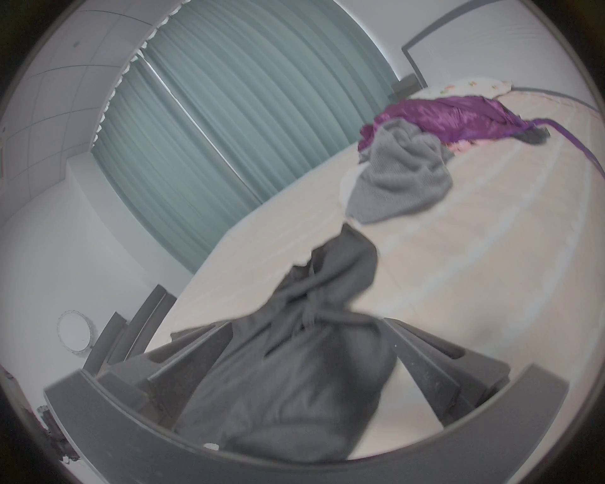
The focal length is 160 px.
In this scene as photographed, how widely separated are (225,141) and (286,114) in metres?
0.592

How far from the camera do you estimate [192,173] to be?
54.88 inches

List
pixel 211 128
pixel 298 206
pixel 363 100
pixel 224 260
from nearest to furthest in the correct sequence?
pixel 298 206, pixel 224 260, pixel 363 100, pixel 211 128

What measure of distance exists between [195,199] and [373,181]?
1875 mm

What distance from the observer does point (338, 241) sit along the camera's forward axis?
237 millimetres

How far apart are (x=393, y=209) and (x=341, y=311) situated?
151 mm

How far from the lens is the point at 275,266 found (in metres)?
0.325

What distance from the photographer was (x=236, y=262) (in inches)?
20.36

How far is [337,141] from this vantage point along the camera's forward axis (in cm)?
123.4

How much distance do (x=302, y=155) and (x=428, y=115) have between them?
1224mm

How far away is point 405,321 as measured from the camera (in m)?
0.115

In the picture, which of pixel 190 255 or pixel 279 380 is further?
pixel 190 255

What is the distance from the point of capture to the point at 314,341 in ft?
0.480

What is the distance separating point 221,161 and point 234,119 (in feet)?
1.319

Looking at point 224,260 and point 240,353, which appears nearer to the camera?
point 240,353

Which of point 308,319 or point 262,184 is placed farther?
point 262,184

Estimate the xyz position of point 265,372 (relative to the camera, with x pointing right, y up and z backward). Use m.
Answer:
(-0.041, -0.143, -0.148)

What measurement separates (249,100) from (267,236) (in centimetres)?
131.0

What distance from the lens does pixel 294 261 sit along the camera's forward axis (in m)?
0.297

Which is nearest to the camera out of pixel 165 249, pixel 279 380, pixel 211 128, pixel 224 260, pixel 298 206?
pixel 279 380

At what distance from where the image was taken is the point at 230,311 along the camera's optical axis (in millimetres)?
300

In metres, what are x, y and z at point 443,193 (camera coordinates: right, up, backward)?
(0.189, 0.065, -0.171)

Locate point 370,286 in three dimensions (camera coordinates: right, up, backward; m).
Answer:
(0.073, -0.047, -0.163)
